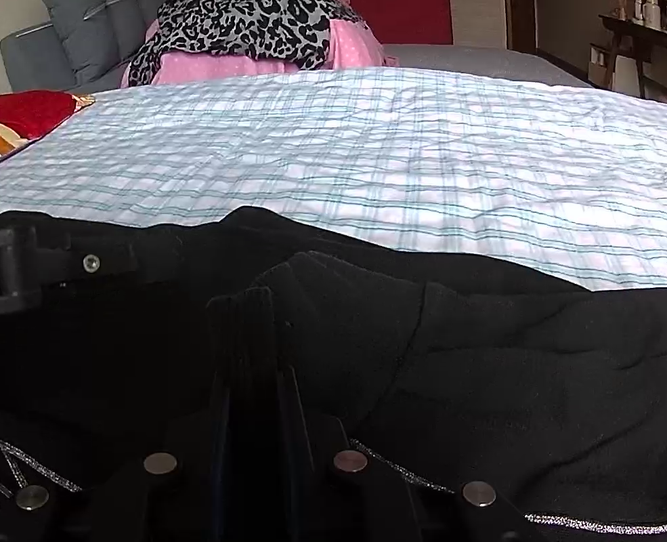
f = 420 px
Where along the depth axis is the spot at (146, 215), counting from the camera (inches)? roughly 14.0 inches
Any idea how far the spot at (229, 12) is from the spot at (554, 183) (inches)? roughly 39.6 inches
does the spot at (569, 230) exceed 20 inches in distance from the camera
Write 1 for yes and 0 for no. 0
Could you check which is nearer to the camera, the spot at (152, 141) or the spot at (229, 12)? the spot at (152, 141)
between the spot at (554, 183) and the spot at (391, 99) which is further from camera the spot at (391, 99)
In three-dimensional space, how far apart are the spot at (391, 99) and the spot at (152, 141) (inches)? roughly 14.0 inches
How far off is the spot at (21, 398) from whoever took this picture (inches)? roughly 5.7 inches
